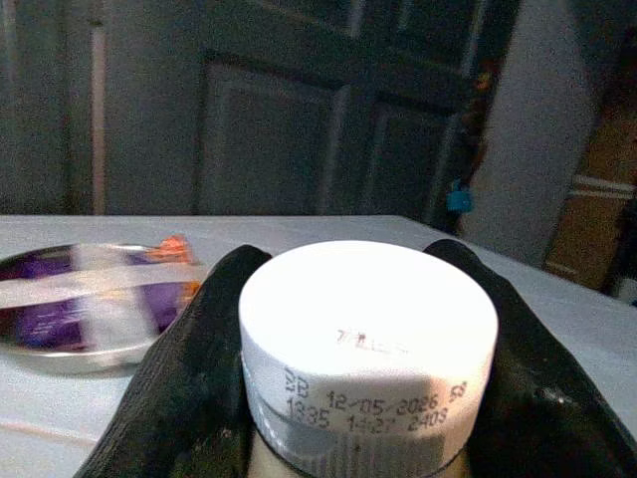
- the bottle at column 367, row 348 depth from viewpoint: 5.6 cm
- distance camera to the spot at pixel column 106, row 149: 53.6 cm
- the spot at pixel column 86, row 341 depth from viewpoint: 24.8 cm
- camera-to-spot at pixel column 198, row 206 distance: 62.6 cm
